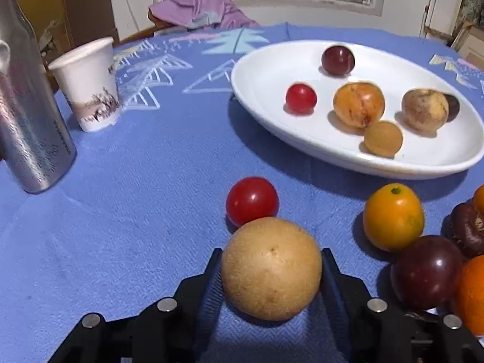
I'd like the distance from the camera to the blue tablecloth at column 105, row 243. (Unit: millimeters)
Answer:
139 millimeters
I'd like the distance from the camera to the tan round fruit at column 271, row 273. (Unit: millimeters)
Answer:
94 millimeters
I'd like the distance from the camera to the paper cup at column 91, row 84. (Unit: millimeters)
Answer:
186 millimeters
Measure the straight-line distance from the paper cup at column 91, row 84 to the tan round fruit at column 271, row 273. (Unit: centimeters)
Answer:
23.2 centimeters
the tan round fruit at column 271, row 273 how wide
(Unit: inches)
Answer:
1.6 inches
